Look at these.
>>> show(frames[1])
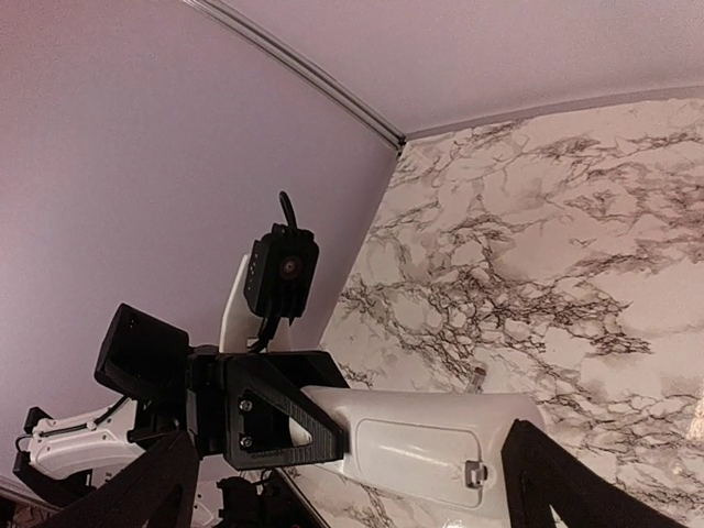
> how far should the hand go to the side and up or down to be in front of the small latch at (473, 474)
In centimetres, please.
Right 4cm, then down 2cm.
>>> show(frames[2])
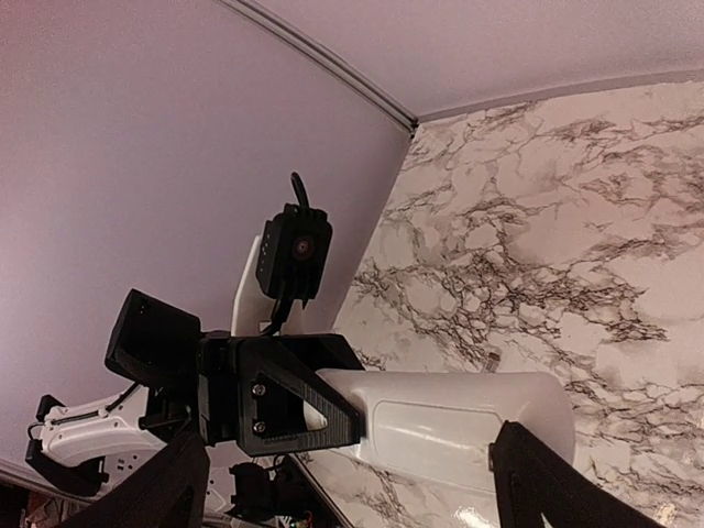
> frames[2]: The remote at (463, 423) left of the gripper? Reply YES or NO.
NO.
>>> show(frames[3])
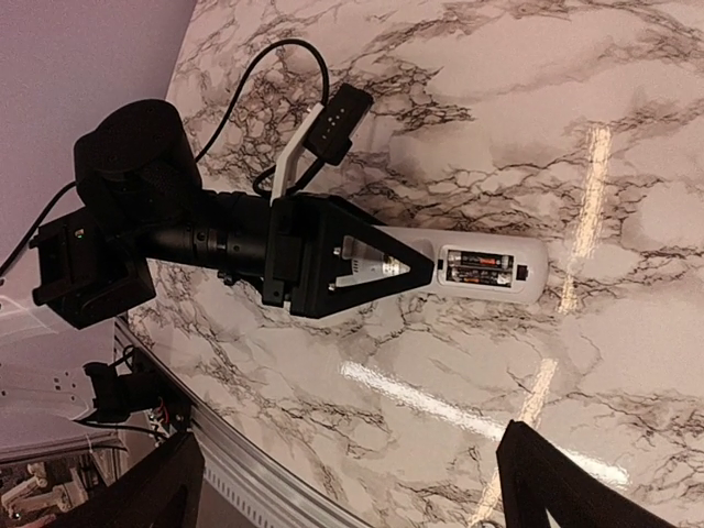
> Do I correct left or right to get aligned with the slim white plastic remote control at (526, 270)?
Right.
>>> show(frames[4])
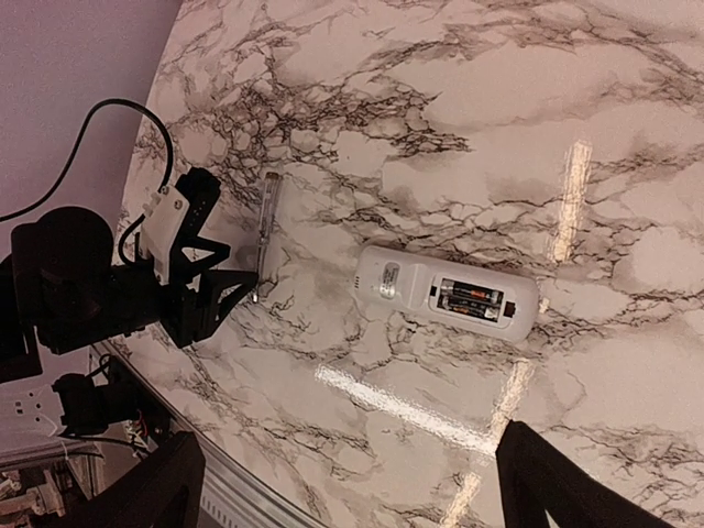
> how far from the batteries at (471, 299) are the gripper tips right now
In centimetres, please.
18cm.
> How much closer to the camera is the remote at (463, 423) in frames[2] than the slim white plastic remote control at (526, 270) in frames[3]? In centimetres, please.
12cm.
